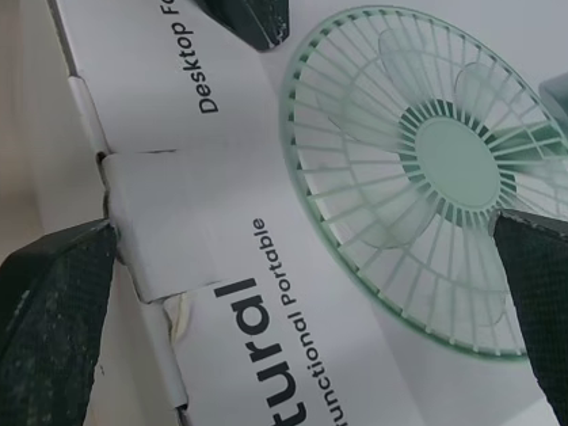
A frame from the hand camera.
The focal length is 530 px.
Input: Report the depth value at the spot at (450, 59). Reply in plain English.
Output: Relative to the camera, the spot at (450, 59) sits at a depth of 18.4 centimeters.
Input: Looking at this photo, what's the depth of the spot at (488, 330)? Reply in plain English.
Output: From where the picture was taken, the spot at (488, 330) is about 14.2 centimeters away.
Input: For this photo, is the spot at (545, 206) or the spot at (484, 292) closer to the camera? Reply in plain English.
Output: Of the spot at (545, 206) and the spot at (484, 292), nearest the camera position is the spot at (484, 292).
Input: How far is the spot at (289, 155) from where the picture was taken? Reply in plain English.
Output: The spot at (289, 155) appears at a camera distance of 13.7 centimeters.
Input: distance from camera to the spot at (221, 34)? Reply in plain English.
Output: The spot at (221, 34) appears at a camera distance of 14.3 centimeters.
